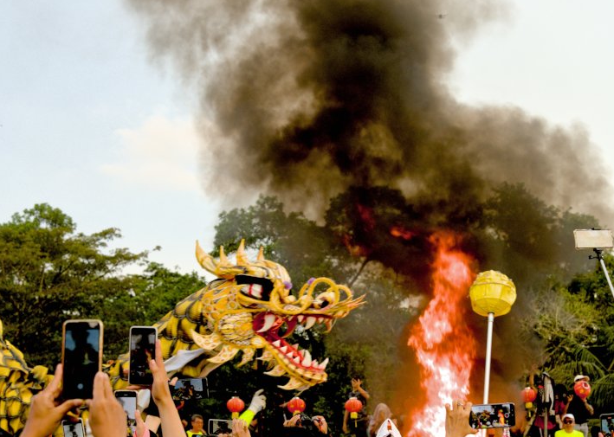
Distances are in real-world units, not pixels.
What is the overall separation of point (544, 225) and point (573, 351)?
13.2ft

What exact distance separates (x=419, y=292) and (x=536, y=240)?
388 centimetres

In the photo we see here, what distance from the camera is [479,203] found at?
77.0 feet

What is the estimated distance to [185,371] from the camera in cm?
1239

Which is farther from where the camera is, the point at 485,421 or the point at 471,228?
the point at 471,228

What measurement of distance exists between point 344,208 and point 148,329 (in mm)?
21244

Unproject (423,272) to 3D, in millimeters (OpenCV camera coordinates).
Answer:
(3528, 1621, 23807)

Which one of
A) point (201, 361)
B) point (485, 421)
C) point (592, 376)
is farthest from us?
point (592, 376)

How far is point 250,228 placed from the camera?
26.7m

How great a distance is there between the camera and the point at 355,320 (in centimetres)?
2657

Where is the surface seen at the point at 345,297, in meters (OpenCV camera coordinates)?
(1.26, 2.61, 26.15)

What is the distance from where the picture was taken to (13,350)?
454 inches

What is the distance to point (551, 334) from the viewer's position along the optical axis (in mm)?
24155

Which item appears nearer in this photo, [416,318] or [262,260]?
[262,260]

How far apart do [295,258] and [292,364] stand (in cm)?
1339

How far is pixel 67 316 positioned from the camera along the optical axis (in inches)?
1069

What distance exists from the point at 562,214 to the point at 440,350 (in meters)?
5.57

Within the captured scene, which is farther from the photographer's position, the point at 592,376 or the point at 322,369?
the point at 592,376

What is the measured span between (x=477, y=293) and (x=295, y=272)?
58.6 ft

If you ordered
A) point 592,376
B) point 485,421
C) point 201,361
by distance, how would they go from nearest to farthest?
point 485,421 < point 201,361 < point 592,376

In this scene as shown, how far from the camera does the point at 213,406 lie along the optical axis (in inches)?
987

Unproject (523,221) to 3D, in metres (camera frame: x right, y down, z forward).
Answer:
(6.51, 0.08, 23.67)

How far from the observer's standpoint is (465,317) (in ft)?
75.7
